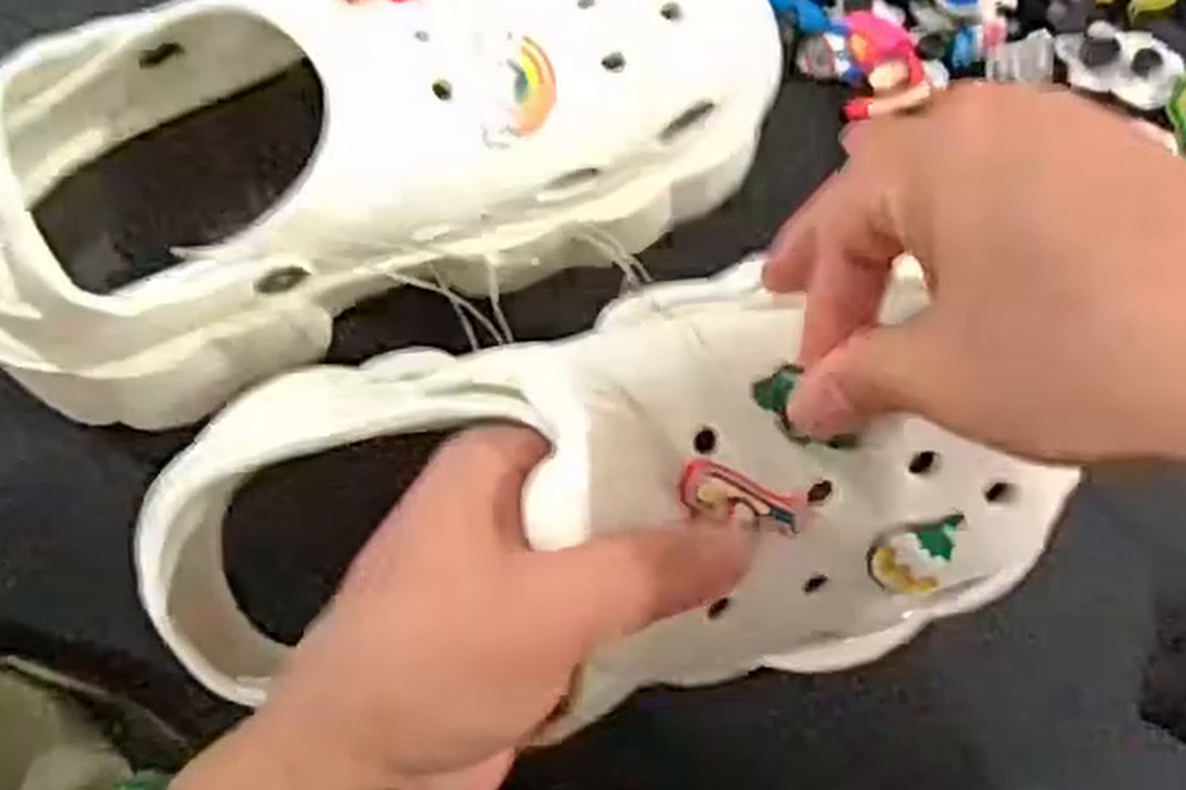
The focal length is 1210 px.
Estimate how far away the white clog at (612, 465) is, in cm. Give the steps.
Endpoints: (194, 679), (1071, 470)
True span ≈ 23.7 cm
Span in pixels = √((1071 - 194)² + (679 - 470)²) = 902 px
Distance from the camera = focal length · true span / span in pixels = 1210 · 23.7 / 902 = 31.8 cm
